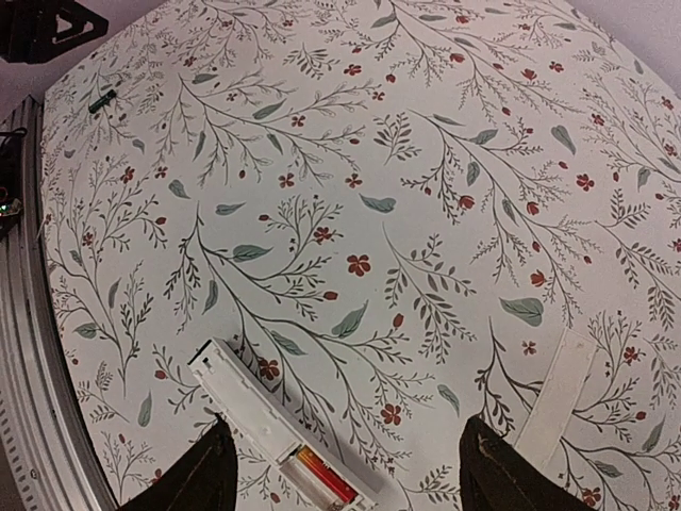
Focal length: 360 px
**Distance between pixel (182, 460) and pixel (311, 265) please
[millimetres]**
I'd say 193 millimetres.

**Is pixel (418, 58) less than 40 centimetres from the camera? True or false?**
true

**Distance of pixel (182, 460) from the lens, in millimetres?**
Roughly 70 millimetres from the viewpoint.

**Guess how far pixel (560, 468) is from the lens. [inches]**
About 7.2 inches.

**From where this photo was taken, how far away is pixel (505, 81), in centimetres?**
Looks like 29.4 centimetres.

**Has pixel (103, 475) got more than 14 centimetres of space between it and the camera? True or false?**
true

